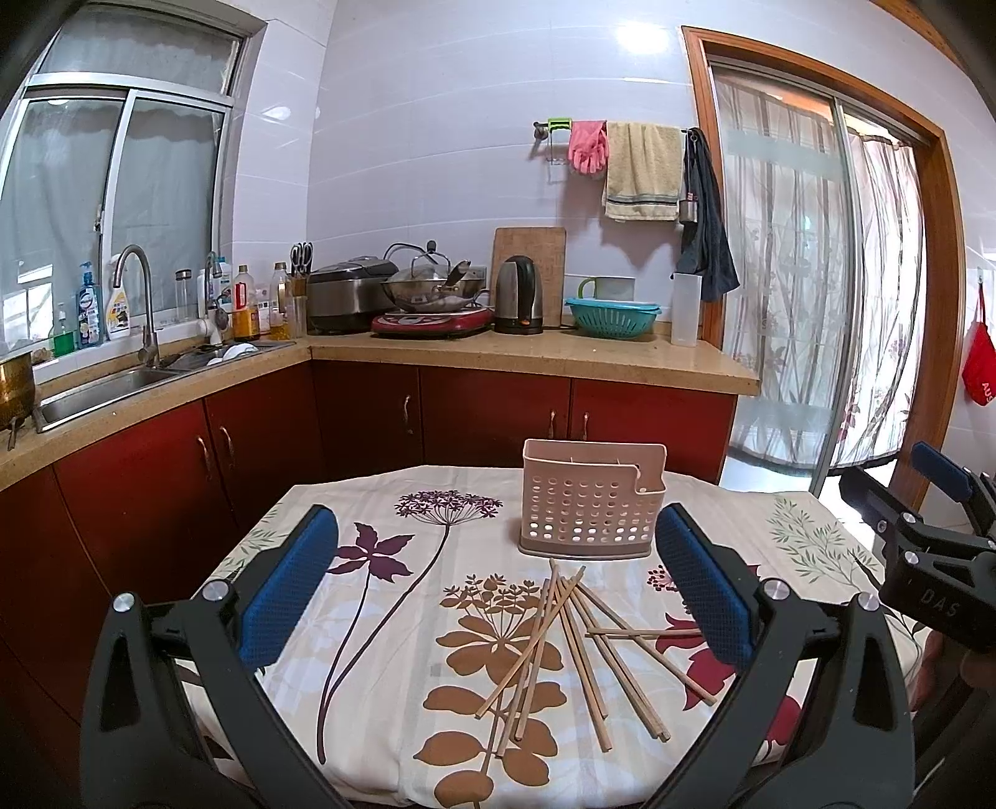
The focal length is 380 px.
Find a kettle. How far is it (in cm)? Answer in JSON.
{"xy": [520, 296], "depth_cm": 105.3}
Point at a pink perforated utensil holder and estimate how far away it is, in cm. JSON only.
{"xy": [589, 501], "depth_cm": 44.3}
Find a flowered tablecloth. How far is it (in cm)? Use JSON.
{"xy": [386, 598], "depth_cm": 39.4}
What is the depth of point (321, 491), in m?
0.61
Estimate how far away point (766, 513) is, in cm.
52.3
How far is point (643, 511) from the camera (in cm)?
44.3
